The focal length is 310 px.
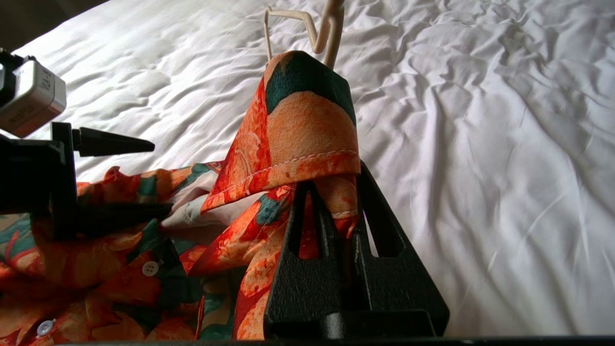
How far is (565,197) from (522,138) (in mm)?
83

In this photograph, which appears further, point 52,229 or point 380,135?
point 380,135

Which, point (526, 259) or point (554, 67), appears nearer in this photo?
point (526, 259)

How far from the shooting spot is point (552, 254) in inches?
10.68

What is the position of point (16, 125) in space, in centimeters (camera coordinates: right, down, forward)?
(-21.4, -3.6, 22.5)

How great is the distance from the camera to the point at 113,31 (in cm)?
60.9

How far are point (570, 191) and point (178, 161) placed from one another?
1.430ft

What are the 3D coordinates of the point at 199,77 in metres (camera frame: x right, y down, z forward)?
(-0.179, -0.159, 0.505)

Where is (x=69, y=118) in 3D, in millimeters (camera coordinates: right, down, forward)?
(-364, -86, 468)

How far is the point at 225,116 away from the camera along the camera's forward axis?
17.33 inches

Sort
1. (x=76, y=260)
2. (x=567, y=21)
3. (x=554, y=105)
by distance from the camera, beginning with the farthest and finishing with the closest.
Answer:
1. (x=567, y=21)
2. (x=554, y=105)
3. (x=76, y=260)

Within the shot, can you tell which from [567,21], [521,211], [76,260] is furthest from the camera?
[567,21]

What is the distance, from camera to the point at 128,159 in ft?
1.353

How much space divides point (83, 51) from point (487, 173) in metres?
0.700

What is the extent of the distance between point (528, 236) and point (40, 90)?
41.8 centimetres

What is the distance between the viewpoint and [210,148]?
0.406 meters

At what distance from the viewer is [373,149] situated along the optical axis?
0.374 m

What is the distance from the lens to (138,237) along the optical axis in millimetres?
255

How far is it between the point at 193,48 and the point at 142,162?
25.8cm

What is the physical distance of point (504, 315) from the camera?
0.251 metres

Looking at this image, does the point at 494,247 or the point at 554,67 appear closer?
the point at 494,247

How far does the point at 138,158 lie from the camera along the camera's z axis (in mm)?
413

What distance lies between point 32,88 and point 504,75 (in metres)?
0.514
